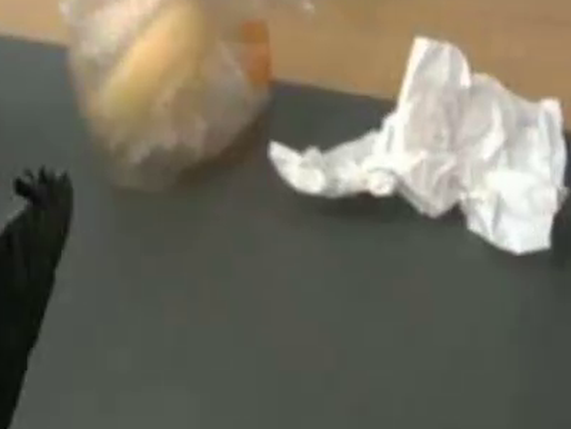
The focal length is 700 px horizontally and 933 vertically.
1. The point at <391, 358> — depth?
About 26.8 centimetres.
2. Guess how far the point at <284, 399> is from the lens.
About 25.5 centimetres.
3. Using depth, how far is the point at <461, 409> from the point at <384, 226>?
About 9.1 centimetres.
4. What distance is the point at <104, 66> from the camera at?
About 35.3 centimetres.
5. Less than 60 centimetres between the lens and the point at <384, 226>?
Yes.
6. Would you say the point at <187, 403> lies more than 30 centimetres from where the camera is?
No.
